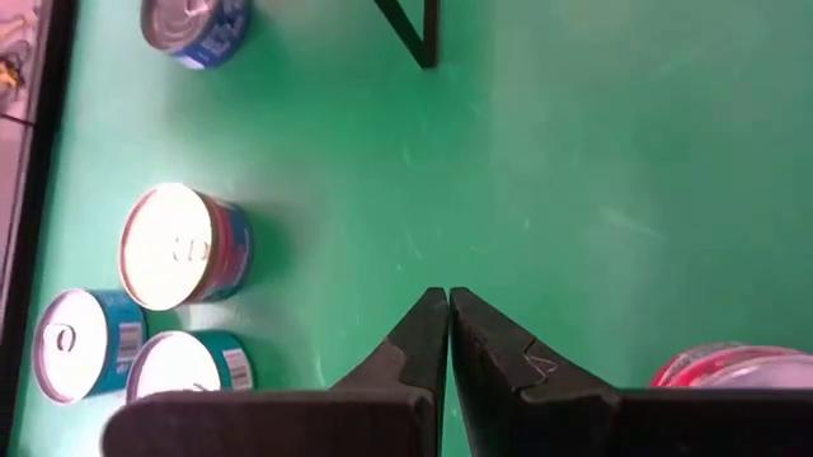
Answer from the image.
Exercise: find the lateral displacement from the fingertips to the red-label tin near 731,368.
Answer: About 4.3in right.
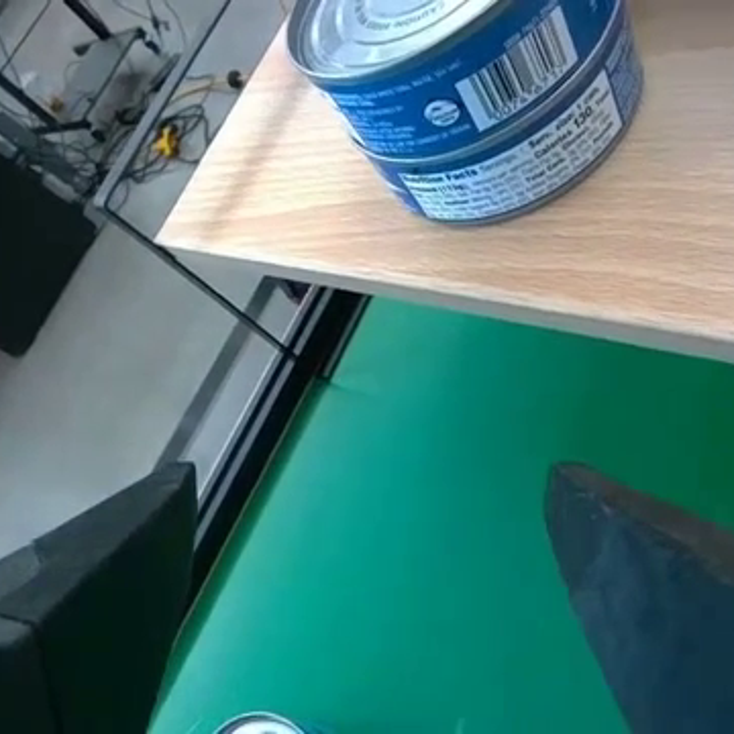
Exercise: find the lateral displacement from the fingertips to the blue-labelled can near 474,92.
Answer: About 1.1in right.
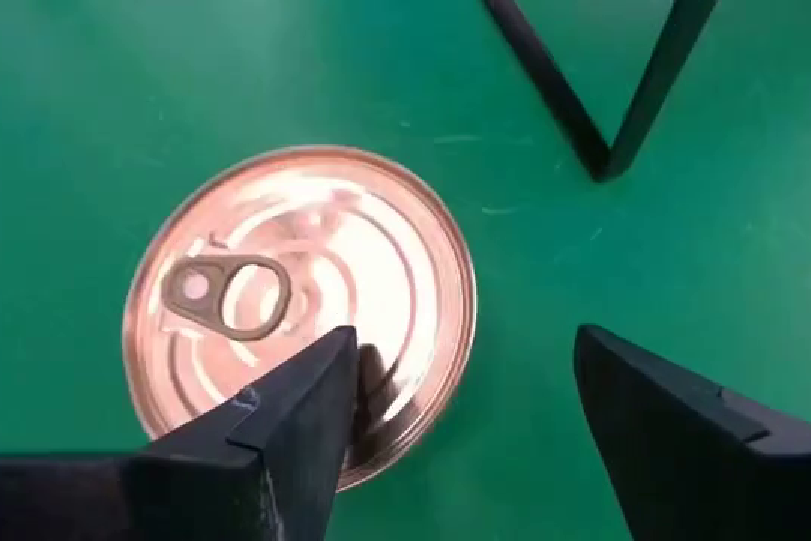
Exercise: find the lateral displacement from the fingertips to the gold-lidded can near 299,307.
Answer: About 1.7in left.
